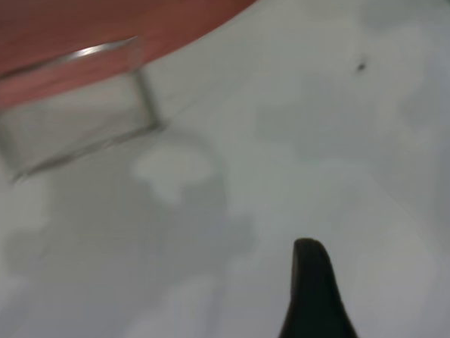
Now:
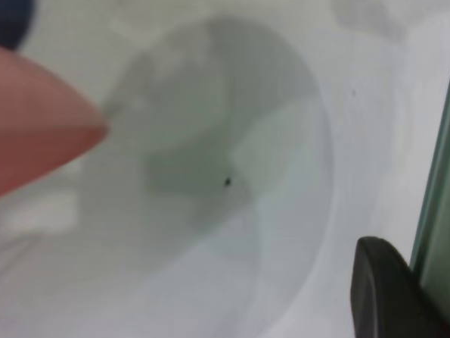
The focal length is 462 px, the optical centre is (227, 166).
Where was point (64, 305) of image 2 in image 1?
[216, 156]
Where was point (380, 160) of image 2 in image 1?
out of view
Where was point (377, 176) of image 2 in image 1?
out of view
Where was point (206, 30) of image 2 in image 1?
out of view
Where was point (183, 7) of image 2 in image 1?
out of view
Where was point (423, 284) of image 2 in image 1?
on the gripper
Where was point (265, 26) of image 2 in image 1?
out of view
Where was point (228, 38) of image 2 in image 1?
out of view
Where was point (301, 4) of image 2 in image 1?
out of view
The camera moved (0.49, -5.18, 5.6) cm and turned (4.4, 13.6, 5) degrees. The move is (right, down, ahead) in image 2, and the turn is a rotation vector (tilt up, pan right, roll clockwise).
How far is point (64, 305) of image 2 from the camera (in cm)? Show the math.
Match in image 1: (216, 156)
Lens distortion: small
Corrected for the turn = (216, 156) rotated by (-4.4, -13.6, -5) degrees = (104, 198)
Shift in y = 198 − 305 = -107 px
Pixels from centre = 198 − 166 = 32 px
Depth = (focal length × move down − pixels from centre × move ahead) / shift = (462 × (-5.18) − 32 × 5.6) / (-107) = (-2393.16 − 179.2) / (-107) = -2572.36 / (-107) = 24.0 cm
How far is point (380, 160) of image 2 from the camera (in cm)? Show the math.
Match in image 1: out of view, so can't triangulate
Depth ≈ 34.2 cm
